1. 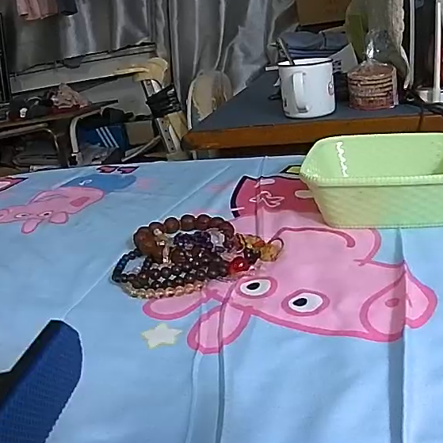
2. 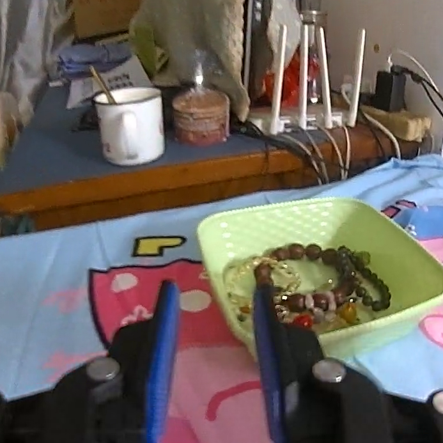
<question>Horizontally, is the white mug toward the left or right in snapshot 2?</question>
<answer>Left</answer>
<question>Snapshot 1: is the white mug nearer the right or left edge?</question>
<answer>Right</answer>
